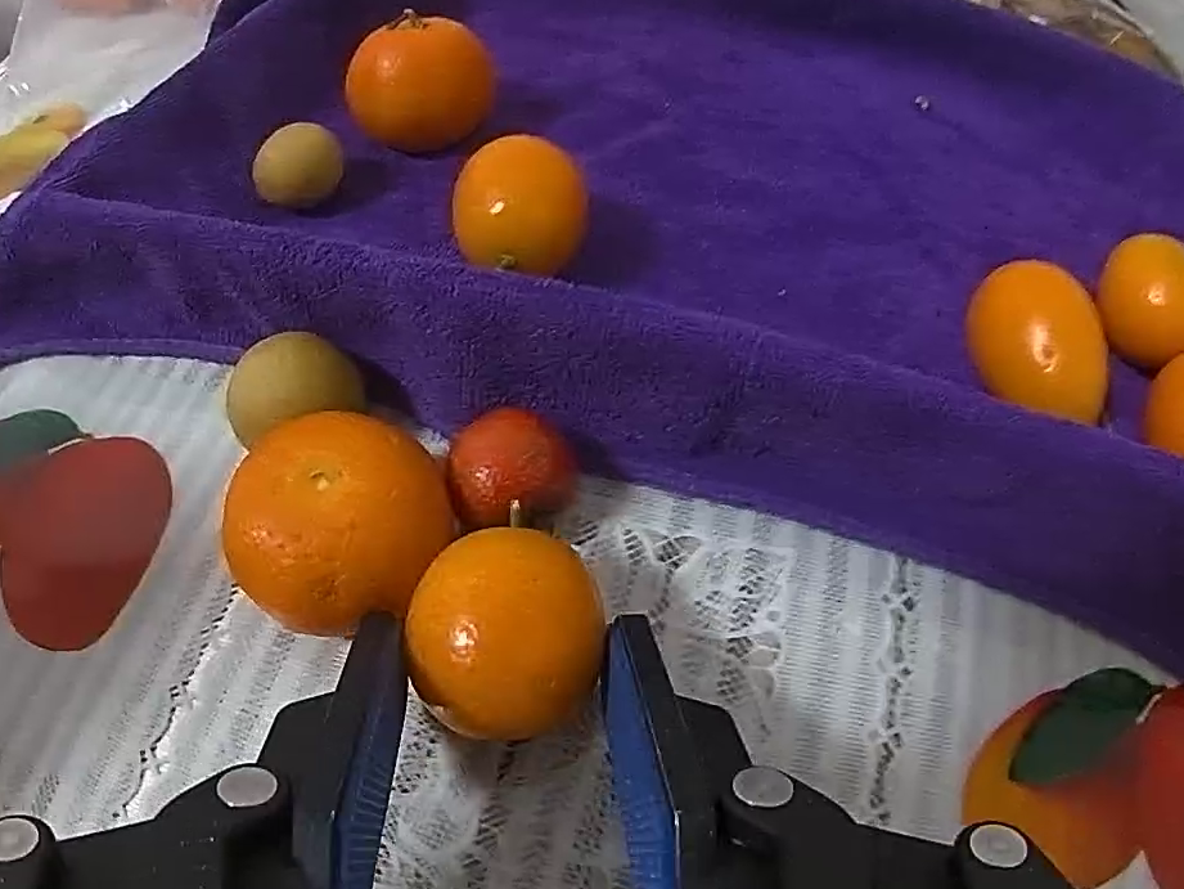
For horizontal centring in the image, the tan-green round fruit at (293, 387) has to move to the right.
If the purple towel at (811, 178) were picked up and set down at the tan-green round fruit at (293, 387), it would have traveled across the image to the left.
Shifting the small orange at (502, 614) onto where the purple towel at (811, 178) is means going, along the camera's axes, 3.4 in right, 3.8 in up and 3.8 in forward.
